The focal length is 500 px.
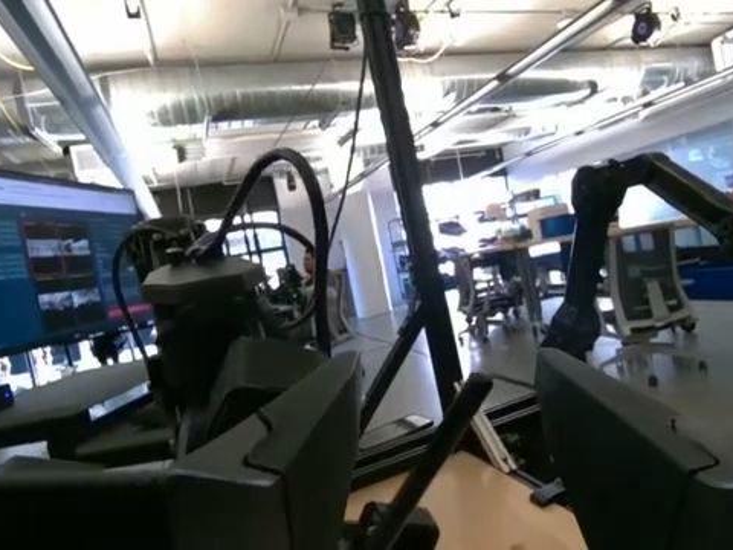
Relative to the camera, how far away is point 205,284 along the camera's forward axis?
26.4cm

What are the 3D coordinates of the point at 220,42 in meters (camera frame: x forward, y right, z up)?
(4.148, -1.190, 1.913)

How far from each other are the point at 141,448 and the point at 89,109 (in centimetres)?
357.1

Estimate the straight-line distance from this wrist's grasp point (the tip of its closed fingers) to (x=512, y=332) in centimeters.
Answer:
520.1

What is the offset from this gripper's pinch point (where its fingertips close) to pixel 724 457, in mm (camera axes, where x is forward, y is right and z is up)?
(-50, 27, -3)

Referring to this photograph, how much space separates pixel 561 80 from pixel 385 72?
527.0 centimetres

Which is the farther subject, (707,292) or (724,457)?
(707,292)

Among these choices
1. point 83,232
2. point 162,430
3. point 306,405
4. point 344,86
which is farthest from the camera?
point 344,86

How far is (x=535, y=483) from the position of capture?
608 millimetres

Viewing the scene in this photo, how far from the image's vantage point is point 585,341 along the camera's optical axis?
0.837 meters

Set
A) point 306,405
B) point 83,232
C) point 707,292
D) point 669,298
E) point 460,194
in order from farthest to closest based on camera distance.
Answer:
point 460,194 → point 707,292 → point 669,298 → point 83,232 → point 306,405

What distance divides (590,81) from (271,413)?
620.3cm

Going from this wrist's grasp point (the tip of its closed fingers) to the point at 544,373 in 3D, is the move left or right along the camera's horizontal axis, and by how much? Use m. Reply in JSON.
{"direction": "right", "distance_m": 0.019}

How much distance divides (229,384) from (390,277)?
559.6 cm

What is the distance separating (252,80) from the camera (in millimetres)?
4438

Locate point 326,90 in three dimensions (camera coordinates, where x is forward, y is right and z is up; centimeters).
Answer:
(457.8, -36.3, 168.6)

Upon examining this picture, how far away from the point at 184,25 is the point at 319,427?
14.793ft

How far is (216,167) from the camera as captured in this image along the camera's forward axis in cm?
555.6

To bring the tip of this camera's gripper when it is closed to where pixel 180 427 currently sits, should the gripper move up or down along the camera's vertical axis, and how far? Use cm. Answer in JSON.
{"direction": "down", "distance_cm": 6.5}

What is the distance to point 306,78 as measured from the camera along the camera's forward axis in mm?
4525

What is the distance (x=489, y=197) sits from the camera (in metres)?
5.666

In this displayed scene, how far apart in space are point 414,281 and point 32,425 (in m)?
0.841

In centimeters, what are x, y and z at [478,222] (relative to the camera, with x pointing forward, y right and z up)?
(557.5, 128.5, 59.9)

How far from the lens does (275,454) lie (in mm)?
64

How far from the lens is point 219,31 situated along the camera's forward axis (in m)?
4.025

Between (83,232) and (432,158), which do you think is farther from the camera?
(432,158)

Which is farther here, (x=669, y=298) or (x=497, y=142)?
(x=497, y=142)
